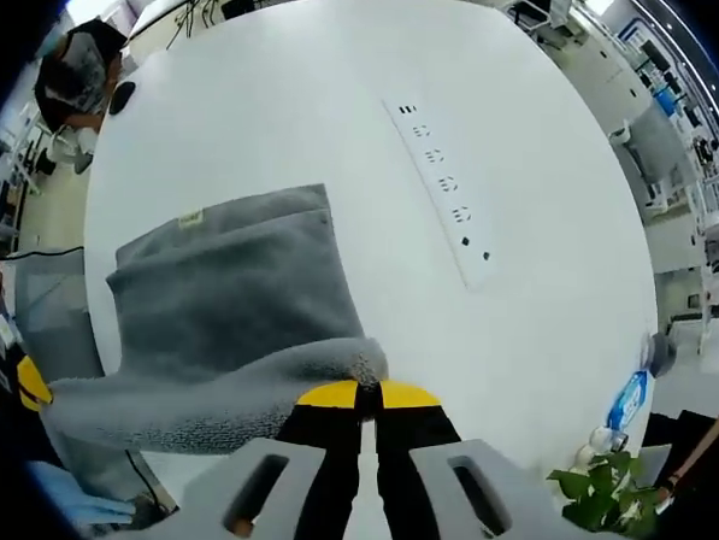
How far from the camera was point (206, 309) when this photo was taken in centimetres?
24.4

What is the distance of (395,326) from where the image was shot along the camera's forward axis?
0.27 meters

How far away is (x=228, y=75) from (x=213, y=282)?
0.35m

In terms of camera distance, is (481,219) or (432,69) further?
(432,69)

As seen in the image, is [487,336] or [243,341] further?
[487,336]

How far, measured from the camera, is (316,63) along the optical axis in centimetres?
30.5

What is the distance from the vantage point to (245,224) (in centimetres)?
25.8

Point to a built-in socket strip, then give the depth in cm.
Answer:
[446, 185], 29.2 cm

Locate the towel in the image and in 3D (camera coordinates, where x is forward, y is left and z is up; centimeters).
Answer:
(229,293), at (24.7, 13.9, -2.6)

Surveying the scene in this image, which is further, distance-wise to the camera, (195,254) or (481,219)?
(481,219)

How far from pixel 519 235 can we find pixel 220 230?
1.227 feet

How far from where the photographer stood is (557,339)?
28.1 centimetres

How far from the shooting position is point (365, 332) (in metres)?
0.26

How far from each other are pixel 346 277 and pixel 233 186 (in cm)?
17.9

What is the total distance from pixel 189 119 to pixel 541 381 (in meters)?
0.66

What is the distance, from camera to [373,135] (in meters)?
0.29

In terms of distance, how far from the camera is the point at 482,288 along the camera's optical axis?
28.0cm

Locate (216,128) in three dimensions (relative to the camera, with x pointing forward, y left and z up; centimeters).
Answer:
(28.0, 20.5, 20.1)

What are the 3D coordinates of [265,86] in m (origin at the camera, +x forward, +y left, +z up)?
(0.293, 0.143, 0.278)
